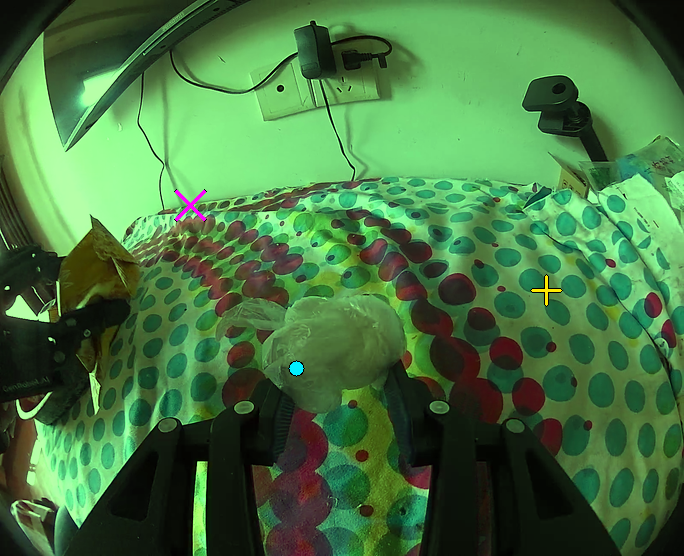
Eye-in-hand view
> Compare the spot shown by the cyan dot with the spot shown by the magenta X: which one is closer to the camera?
the spot shown by the cyan dot
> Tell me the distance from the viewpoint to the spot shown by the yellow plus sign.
0.154 m
